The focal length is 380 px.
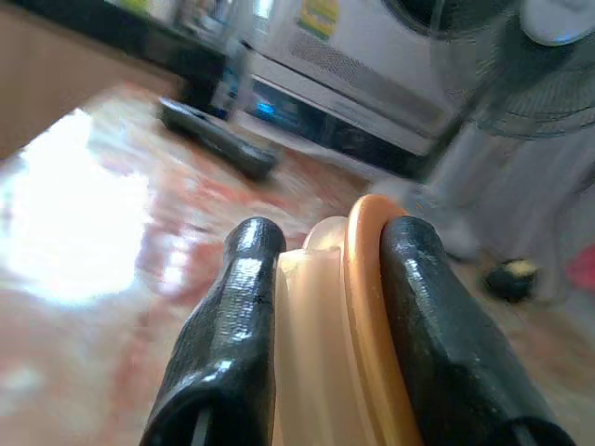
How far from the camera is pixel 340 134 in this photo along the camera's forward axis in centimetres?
95.2

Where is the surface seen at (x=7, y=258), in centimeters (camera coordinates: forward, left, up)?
(23.6, 18.6, -2.3)

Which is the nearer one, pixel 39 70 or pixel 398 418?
pixel 398 418

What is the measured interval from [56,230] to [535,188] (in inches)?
35.69

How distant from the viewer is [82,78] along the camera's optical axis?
2.886 feet

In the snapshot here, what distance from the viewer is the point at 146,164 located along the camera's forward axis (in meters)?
0.443

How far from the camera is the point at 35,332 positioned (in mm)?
205

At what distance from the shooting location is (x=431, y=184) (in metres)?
0.795

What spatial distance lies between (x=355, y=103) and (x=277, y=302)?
919 millimetres

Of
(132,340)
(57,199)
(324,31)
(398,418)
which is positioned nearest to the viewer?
(398,418)

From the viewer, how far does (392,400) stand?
6.3cm

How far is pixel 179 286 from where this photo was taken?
0.291 meters

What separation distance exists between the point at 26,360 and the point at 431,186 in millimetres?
751

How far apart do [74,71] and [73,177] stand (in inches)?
27.11

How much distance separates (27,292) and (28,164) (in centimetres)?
16.1

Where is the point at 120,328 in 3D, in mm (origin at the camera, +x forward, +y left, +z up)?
(236, 114, -67)

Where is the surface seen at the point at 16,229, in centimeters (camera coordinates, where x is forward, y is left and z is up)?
(25.9, 19.8, -0.5)

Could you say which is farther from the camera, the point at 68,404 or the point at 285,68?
the point at 285,68

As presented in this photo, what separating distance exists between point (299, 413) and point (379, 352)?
0.066 feet

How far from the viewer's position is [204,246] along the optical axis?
0.354 metres

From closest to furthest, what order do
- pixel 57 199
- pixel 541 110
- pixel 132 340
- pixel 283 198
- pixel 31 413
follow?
1. pixel 31 413
2. pixel 132 340
3. pixel 57 199
4. pixel 283 198
5. pixel 541 110

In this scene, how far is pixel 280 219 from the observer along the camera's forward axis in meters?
0.483

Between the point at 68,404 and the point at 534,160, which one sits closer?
the point at 68,404
